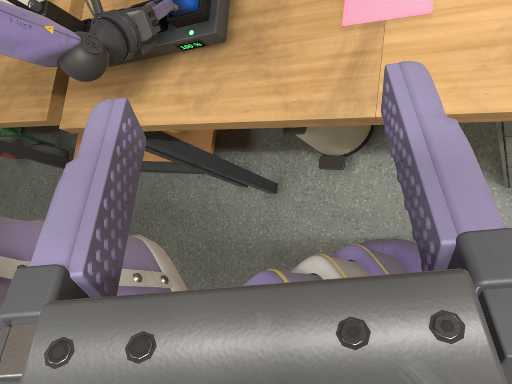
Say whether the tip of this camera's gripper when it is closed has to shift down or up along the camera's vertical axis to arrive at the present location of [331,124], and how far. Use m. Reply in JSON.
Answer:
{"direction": "up", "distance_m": 0.077}

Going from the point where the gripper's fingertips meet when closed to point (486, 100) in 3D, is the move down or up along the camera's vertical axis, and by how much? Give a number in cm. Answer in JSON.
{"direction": "up", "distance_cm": 8.7}

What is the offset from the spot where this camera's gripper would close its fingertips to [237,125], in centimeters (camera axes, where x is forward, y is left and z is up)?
(63.1, 3.1, 8.6)

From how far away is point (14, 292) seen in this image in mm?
87

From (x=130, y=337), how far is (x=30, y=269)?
33mm

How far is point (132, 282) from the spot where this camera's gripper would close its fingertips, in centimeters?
29.3

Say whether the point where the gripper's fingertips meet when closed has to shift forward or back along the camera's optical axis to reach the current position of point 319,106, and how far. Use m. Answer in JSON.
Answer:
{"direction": "forward", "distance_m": 0.543}

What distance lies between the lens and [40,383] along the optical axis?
0.221 feet

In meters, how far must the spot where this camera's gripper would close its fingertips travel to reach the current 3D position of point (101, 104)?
0.04

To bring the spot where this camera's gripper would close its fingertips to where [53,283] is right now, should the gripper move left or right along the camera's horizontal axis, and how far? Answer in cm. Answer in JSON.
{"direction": "left", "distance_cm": 3.9}

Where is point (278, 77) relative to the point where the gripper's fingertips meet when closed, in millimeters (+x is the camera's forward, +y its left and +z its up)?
(589, -35, 156)

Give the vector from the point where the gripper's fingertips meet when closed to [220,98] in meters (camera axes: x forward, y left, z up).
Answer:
(0.639, 0.060, 0.133)

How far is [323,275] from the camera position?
32.05 inches

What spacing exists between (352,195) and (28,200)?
1800 millimetres

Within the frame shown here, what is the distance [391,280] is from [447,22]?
0.63 meters

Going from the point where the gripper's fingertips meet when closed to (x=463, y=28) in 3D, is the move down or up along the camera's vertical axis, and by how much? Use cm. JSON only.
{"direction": "up", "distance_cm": 18.7}

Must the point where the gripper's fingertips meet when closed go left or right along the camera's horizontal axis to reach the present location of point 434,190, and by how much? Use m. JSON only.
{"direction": "right", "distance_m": 0.036}

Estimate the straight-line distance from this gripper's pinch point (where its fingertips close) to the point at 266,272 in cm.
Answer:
55.7

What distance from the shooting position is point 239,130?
72.89 inches

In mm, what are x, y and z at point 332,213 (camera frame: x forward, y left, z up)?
(1586, -266, -75)
